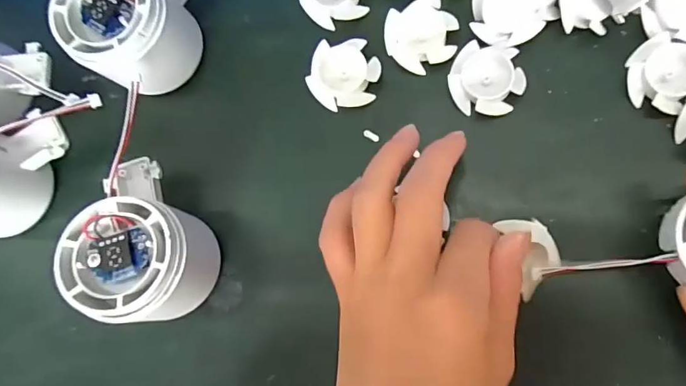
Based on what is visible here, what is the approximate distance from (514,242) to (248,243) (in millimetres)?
152

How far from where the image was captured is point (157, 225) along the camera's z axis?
9.02 inches

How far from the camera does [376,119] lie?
10.56 inches

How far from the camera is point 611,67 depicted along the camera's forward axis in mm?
240

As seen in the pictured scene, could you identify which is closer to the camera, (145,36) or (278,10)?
(145,36)

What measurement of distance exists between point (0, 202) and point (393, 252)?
21.9cm

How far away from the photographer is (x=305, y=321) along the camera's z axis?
0.864 ft

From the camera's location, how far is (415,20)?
261 millimetres

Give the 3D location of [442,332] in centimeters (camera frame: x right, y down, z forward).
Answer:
(3.8, 5.3, 17.0)

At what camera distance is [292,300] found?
267 millimetres

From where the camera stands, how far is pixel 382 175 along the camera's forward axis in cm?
20.3

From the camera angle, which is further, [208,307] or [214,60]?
[214,60]

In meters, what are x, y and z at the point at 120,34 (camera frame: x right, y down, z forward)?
(-0.110, -0.080, 0.254)

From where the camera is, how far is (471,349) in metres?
0.17

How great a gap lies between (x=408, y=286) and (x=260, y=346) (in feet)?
0.39

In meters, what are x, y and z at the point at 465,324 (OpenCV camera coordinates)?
(0.048, 0.051, 0.172)

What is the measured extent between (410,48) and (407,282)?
0.15 metres

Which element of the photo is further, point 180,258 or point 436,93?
point 436,93

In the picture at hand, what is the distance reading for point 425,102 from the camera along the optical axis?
263 mm

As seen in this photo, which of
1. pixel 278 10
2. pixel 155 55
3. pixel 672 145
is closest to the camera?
pixel 672 145

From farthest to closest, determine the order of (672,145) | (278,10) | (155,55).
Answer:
(278,10) > (155,55) > (672,145)

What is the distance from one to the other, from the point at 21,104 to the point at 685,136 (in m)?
0.38

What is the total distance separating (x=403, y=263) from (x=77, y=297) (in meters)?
0.15
